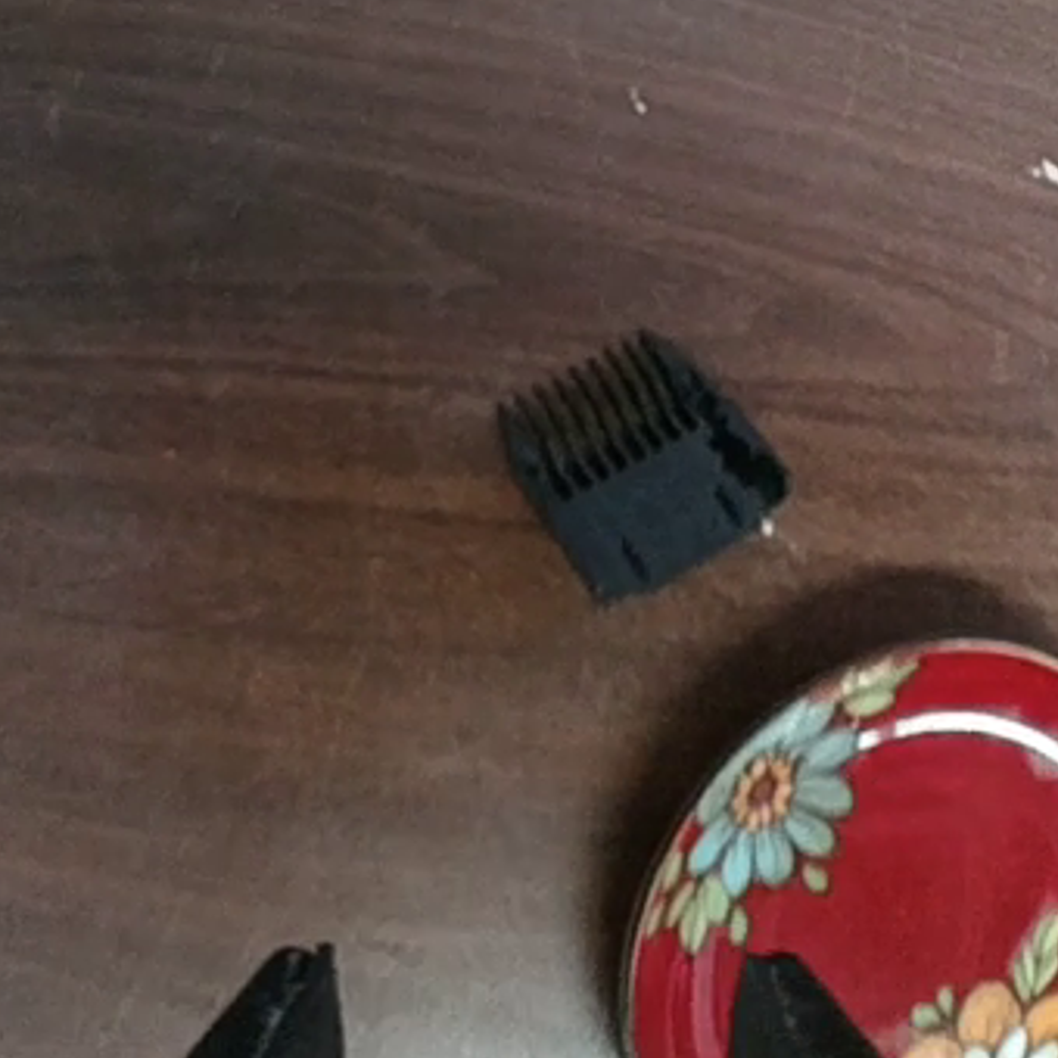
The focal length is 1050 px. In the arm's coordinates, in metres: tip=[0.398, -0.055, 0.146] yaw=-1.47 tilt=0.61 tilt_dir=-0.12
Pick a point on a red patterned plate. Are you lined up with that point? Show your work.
Red patterned plate: pixel (944, 832)
Spot straight below the gripper: (443, 798)
Error right in the image: about 0.123 m
Error up in the image: about -0.014 m
Image right, in the arm's axes = (cos(yaw), sin(yaw)) = (cos(-1.47), sin(-1.47)) = (0.101, -0.995)
Image up, in the arm's axes = (-sin(yaw), cos(yaw)) = (0.995, 0.101)
Move = error right * image right + error up * image up = 0.123 * (0.101, -0.995) + (-0.014) * (0.995, 0.101) = (-0.002, -0.124) m
Goal = tip + move = (0.398, -0.055) + (-0.002, -0.124) = (0.396, -0.179) m
Distance to move = sqrt((-0.002)^2 + (-0.124)^2) = 0.124 m
Lined up (within 0.02 m)? 0.124 >= 0.02, so no
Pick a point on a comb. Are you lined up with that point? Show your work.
Comb: pixel (639, 462)
Spot straight below the gripper: (443, 798)
Error right in the image: about 0.043 m
Error up in the image: about 0.075 m
Image right, in the arm's axes = (cos(yaw), sin(yaw)) = (cos(-1.47), sin(-1.47)) = (0.101, -0.995)
Image up, in the arm's axes = (-sin(yaw), cos(yaw)) = (0.995, 0.101)
Move = error right * image right + error up * image up = 0.043 * (0.101, -0.995) + 0.075 * (0.995, 0.101) = (0.079, -0.035) m
Goal = tip + move = (0.398, -0.055) + (0.079, -0.035) = (0.477, -0.090) m
Distance to move = sqrt(0.079^2 + (-0.035)^2) = 0.086 m
Lined up (within 0.02 m)? 0.086 >= 0.02, so no
